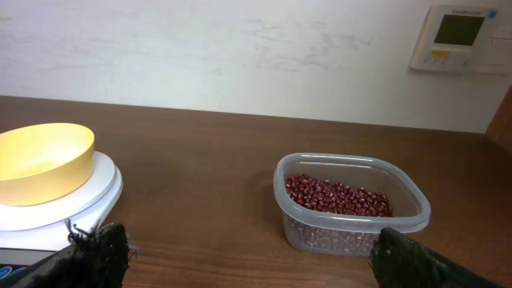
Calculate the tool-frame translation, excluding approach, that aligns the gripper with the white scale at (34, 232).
left by 22.5 centimetres, down by 12.1 centimetres
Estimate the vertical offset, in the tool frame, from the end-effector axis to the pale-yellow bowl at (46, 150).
down by 7.5 centimetres
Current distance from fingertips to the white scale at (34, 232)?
28.6 centimetres
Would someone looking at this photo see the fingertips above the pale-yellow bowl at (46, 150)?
no
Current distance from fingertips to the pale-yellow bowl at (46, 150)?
35.6 centimetres
